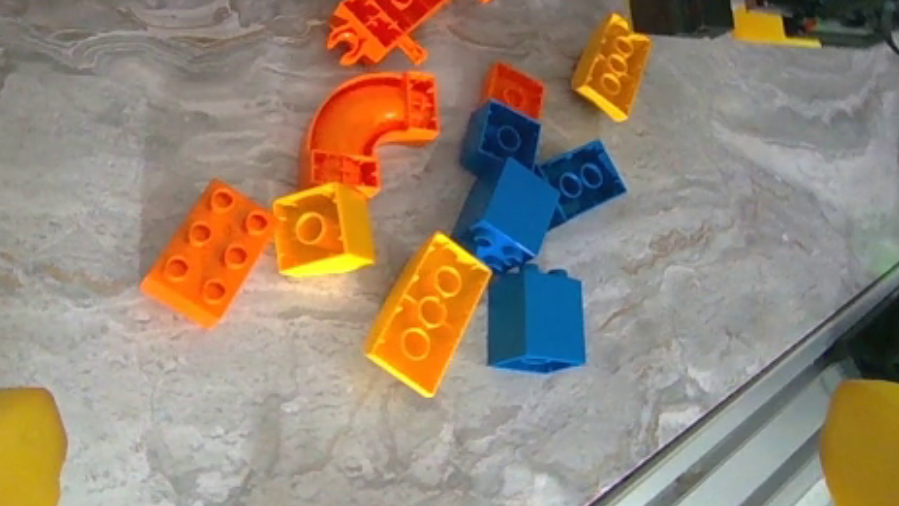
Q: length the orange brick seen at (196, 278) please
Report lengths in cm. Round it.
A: 5 centimeters
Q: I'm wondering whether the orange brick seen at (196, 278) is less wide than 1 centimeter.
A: no
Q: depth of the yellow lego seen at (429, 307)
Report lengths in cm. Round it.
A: 33 centimeters
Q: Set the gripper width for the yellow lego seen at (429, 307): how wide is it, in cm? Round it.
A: 4 centimeters
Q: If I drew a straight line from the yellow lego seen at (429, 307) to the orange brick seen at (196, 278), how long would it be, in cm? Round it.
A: 10 centimeters
